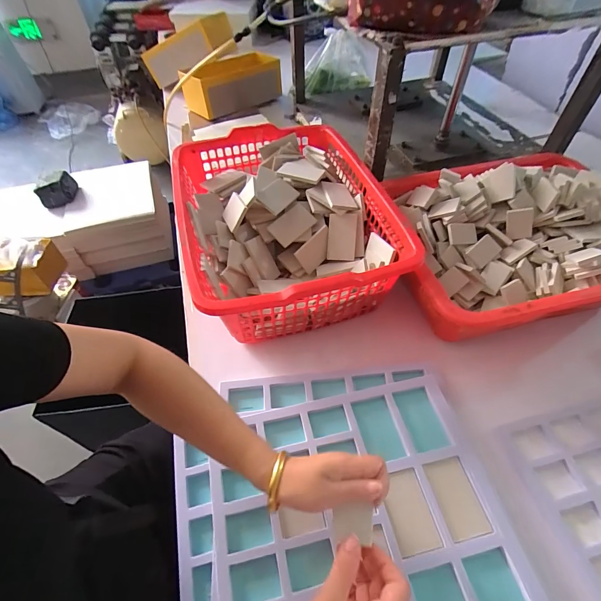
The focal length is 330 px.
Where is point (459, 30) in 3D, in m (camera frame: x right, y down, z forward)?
(0.245, -0.417, 0.532)

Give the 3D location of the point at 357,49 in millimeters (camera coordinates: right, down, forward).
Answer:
(164, -720, 988)

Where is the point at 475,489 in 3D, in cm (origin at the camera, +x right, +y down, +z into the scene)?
(22.5, 24.5, 42.3)

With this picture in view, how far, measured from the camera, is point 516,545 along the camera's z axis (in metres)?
0.388

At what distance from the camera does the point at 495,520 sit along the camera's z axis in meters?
0.401

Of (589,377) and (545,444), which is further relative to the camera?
(589,377)

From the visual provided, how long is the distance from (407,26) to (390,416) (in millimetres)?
602

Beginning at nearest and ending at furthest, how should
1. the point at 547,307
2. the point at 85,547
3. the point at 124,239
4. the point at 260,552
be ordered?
the point at 85,547 → the point at 260,552 → the point at 547,307 → the point at 124,239

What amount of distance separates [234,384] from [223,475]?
135mm

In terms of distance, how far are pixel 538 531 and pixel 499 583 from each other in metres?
0.087

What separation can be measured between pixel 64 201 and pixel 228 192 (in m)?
1.104

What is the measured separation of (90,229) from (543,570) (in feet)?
5.357

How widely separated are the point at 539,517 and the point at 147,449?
0.562 meters

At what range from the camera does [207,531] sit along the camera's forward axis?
42.5cm

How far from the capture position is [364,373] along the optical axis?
20.98 inches

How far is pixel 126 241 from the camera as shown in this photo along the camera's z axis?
144.4 centimetres

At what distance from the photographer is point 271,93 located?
119.3cm

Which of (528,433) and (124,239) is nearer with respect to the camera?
(528,433)

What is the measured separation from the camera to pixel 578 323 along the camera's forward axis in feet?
1.976

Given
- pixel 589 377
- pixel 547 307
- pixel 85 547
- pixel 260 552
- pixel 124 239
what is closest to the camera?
pixel 85 547

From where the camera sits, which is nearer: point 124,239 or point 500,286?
point 500,286

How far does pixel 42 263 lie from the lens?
3.429ft

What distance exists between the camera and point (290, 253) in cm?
67.9
